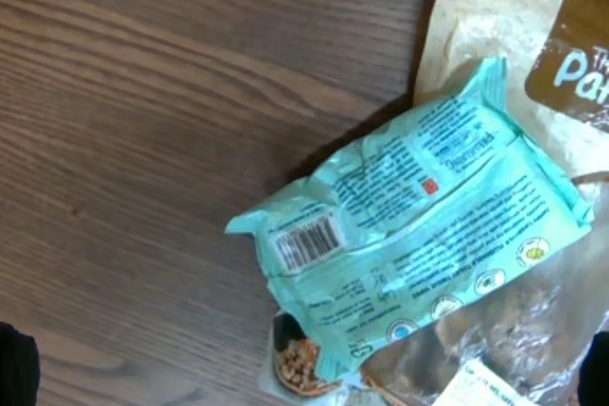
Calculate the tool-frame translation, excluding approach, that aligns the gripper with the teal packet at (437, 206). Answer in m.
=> 0.052 meters right, 0.039 meters down
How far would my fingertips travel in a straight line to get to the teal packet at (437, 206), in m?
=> 0.131 meters
